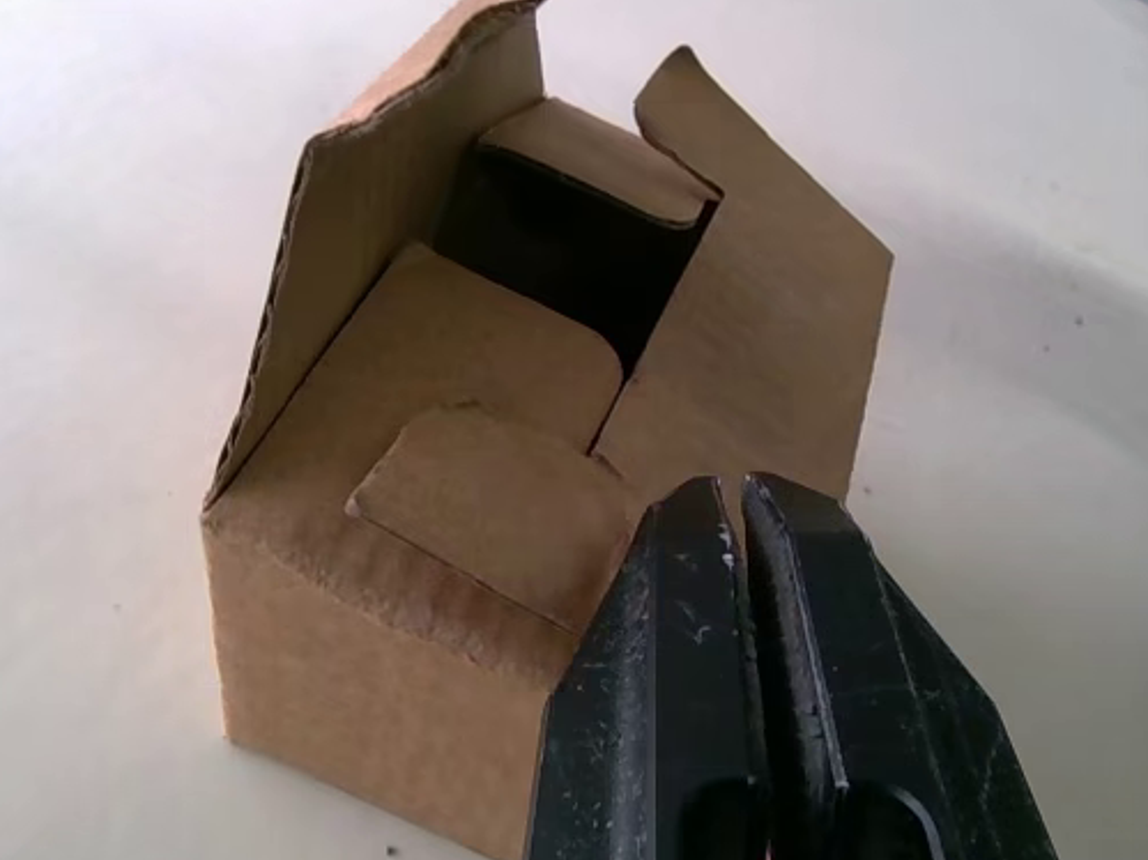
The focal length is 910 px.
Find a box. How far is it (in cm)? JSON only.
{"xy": [541, 313], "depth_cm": 12.1}
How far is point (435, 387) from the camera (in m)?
0.11
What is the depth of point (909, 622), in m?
0.07
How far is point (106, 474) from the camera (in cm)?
15.6
